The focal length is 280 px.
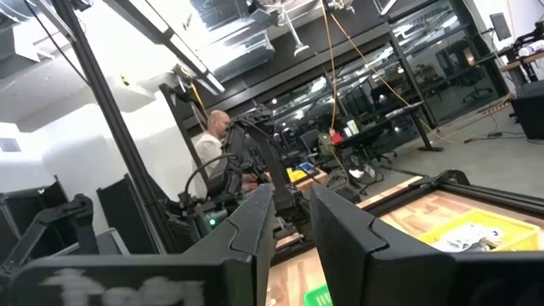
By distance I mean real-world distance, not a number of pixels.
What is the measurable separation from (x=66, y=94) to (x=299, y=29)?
11.352 ft

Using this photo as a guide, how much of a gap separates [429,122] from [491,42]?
1.357m

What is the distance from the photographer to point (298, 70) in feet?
15.033

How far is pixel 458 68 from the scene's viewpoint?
450.0 cm

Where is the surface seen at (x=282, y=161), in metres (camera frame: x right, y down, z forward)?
(0.031, 0.025, 0.774)

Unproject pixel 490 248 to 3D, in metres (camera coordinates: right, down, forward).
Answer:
(0.285, 0.125, 0.357)

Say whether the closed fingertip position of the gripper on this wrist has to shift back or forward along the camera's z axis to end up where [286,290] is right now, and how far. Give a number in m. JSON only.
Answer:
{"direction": "forward", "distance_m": 0.499}

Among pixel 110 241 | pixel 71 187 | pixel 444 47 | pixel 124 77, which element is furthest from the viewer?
pixel 444 47

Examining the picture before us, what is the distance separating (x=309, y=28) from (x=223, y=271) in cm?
502.7

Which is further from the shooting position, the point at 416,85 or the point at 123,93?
the point at 416,85

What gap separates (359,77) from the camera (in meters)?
4.587

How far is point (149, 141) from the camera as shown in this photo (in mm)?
3358

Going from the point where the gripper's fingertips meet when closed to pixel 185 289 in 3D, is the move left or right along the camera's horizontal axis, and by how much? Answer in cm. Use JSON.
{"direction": "left", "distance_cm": 2.1}

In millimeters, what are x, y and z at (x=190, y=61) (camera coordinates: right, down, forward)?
(-905, -1025, 3100)

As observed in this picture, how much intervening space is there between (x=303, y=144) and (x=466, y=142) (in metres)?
2.371

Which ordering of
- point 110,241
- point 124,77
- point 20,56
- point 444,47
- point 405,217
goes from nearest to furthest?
point 405,217 < point 110,241 < point 20,56 < point 124,77 < point 444,47

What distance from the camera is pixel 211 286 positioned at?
0.034 metres

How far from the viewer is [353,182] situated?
415.9 centimetres

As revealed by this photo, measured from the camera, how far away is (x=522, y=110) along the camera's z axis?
10.156ft

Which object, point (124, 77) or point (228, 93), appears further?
point (228, 93)

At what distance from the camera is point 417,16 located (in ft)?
14.763

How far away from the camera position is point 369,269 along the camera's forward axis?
0.202ft

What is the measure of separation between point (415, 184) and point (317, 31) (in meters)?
4.312

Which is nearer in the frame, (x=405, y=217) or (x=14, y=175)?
(x=405, y=217)

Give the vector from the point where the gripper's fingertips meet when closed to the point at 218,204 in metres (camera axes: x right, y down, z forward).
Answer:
(-0.121, 0.087, 0.463)

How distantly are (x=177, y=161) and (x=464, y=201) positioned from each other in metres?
3.160

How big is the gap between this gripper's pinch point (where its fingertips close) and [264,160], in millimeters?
659
